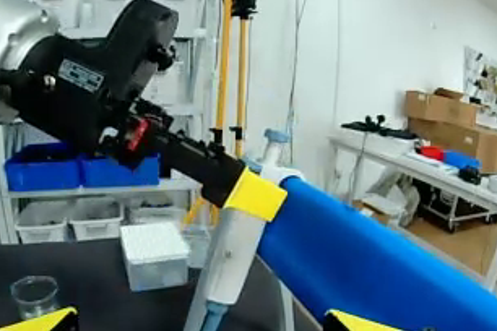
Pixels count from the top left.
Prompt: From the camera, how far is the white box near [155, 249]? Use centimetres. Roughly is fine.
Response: About 57cm.

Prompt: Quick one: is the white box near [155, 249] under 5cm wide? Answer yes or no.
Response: No.

